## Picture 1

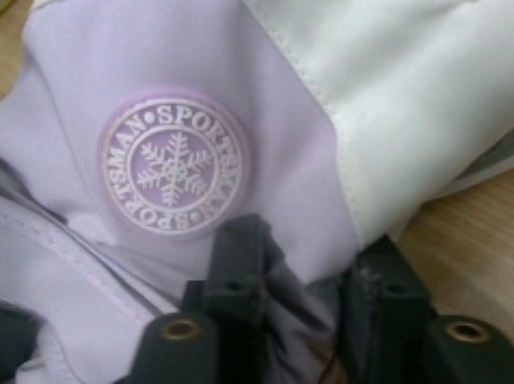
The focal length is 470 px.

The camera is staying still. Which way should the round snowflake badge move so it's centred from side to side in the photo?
Right.

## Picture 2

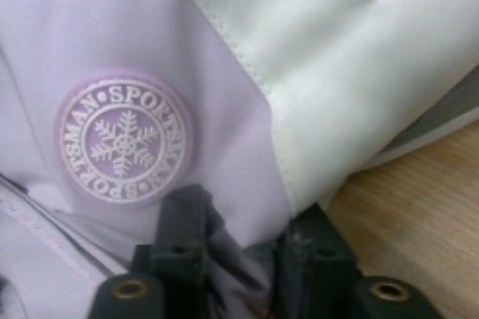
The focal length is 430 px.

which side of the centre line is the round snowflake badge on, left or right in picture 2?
Left.

